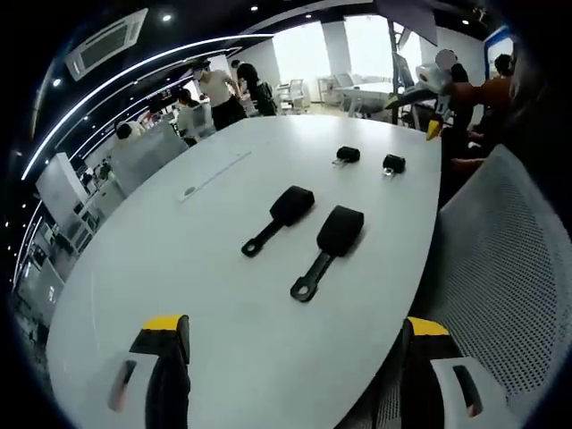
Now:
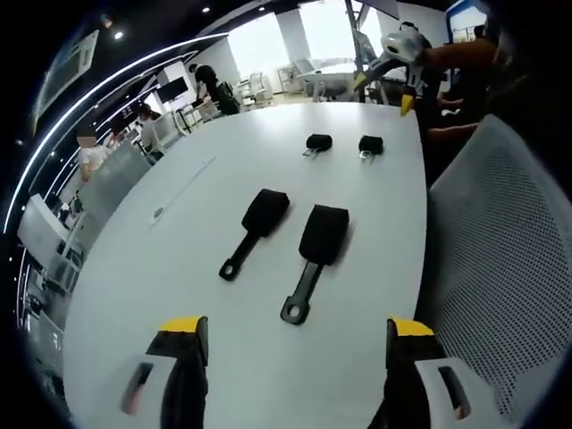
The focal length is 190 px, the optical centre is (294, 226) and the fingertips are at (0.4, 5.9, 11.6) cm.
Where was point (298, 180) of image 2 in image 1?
[324, 184]
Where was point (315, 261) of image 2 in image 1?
[328, 252]
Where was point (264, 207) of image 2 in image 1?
[291, 201]
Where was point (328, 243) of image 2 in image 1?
[342, 238]
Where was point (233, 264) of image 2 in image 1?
[256, 244]
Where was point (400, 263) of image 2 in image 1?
[403, 265]
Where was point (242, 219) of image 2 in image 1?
[270, 207]
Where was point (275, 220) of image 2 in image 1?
[299, 213]
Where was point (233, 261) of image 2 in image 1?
[256, 241]
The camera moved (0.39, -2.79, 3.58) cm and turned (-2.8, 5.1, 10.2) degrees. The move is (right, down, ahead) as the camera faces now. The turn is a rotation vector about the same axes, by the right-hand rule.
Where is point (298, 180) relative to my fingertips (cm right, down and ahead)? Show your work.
In image 1: (324, 184)
Lens distortion: small
Without the rotation = (324, 184) rotated by (2.8, -5.1, -10.2) degrees = (298, 171)
Shift in y = 171 - 180 = -9 px, too small to triangulate
Depth ~ 34.3 cm
Right of the camera ~ 0.6 cm
Down from the camera ~ -8.5 cm
From the fingertips = (right, down, depth) - fingertips = (0.6, -8.5, 34.3) - (0.4, 5.9, 11.6) = (0.2, -14.4, 22.7) cm
Would the fingertips close on that exact spot? no
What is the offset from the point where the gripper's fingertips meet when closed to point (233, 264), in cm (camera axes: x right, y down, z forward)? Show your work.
In image 1: (256, 244)
Lens distortion: too large to triangulate
Depth ~ 25.6 cm
Right of the camera ~ -8.7 cm
Down from the camera ~ 5.4 cm
From the fingertips = (right, down, depth) - fingertips = (-8.7, 5.4, 25.6) - (0.4, 5.9, 11.6) = (-9.1, -0.5, 14.0) cm
Would the fingertips close on that exact spot? no
